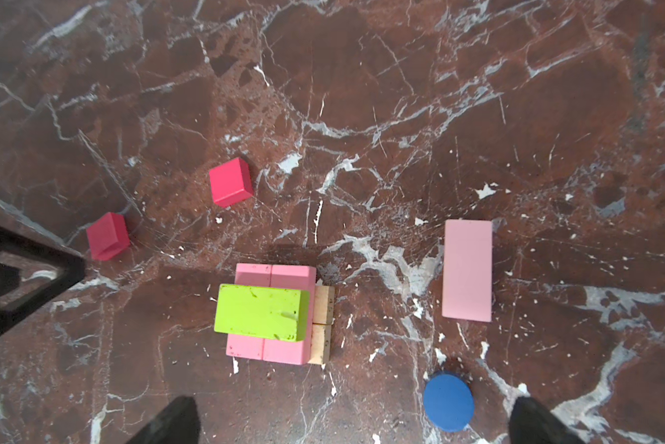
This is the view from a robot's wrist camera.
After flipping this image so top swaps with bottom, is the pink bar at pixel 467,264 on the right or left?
right

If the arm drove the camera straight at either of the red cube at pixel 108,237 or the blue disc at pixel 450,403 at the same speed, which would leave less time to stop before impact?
the blue disc

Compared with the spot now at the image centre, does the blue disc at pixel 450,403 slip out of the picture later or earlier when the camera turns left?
earlier

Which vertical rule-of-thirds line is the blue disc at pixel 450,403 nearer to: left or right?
right

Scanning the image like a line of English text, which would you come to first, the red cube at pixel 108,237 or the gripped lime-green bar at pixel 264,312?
the red cube

